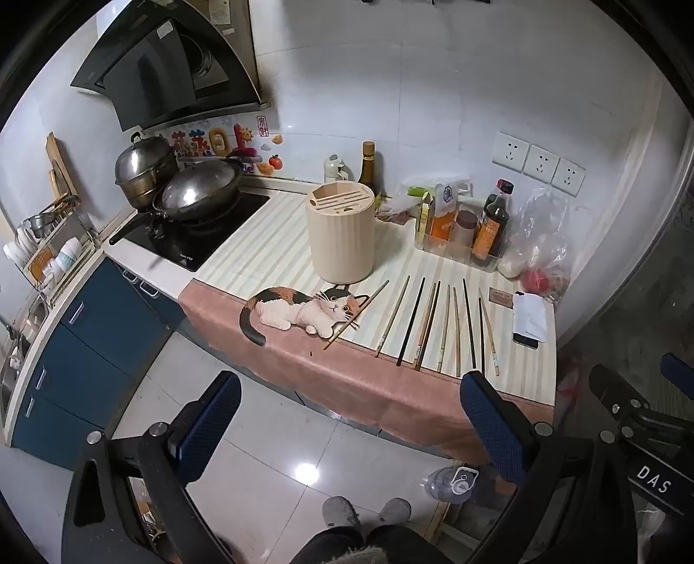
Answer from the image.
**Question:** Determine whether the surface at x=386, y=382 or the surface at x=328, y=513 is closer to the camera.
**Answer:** The surface at x=386, y=382.

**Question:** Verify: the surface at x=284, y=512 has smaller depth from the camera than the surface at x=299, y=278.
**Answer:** No.

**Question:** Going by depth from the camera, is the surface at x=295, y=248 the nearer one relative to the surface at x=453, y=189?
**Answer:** No.

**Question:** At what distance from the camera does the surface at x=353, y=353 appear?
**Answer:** 522 mm.

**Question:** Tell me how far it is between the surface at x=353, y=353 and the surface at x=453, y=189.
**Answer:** 477 mm.

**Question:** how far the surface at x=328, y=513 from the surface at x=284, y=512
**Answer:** 202 mm.

